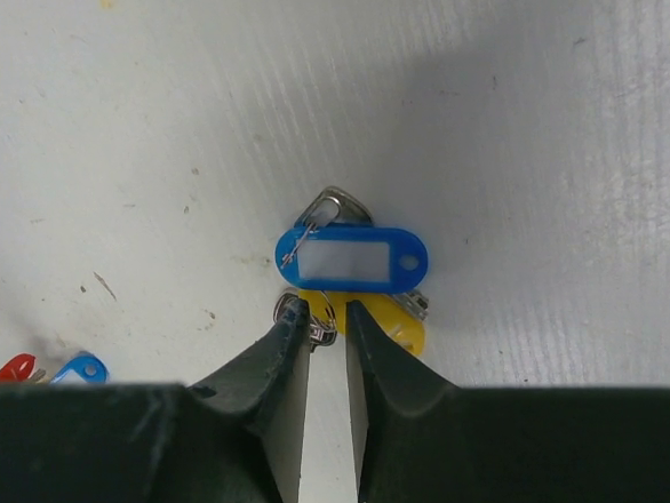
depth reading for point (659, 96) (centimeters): 9.7
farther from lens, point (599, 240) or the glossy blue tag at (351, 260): glossy blue tag at (351, 260)
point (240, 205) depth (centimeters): 15.1
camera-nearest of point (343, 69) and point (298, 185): point (343, 69)
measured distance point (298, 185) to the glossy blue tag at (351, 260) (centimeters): 2.8
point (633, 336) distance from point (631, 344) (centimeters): 0.3
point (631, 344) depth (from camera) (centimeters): 12.5
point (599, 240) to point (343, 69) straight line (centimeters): 8.1
